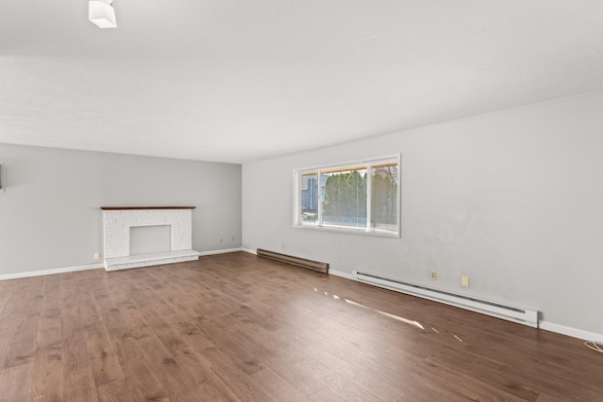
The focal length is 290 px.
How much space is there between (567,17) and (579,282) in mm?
2514

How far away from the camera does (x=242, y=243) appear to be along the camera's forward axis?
7820 mm

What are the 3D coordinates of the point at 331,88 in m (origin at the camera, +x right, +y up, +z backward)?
(0.28, 1.03, -2.63)

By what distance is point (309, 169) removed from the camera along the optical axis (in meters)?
5.85

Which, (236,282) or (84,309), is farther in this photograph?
(236,282)

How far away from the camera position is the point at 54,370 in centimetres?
219

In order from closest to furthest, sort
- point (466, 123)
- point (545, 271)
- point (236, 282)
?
point (545, 271), point (466, 123), point (236, 282)

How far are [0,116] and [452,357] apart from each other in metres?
5.50

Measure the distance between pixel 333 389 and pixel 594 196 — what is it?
3.02 metres

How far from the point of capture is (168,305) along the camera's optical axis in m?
3.61

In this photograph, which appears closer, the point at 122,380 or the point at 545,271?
the point at 122,380

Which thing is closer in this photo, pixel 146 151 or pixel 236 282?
pixel 236 282

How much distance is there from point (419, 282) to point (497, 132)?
215 centimetres

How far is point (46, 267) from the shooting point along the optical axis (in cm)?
512

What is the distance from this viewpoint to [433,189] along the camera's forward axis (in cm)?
395

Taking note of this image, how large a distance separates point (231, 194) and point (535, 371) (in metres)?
6.67

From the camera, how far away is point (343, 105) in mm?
3098

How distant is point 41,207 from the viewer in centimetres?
507

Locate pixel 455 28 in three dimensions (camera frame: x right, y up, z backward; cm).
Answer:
(92, 103, -174)

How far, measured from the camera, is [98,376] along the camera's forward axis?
2117mm

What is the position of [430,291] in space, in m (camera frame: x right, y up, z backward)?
(1.72, -1.21, -3.87)

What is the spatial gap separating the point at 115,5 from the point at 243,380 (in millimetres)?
2492

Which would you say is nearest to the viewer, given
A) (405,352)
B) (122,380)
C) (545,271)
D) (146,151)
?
(122,380)
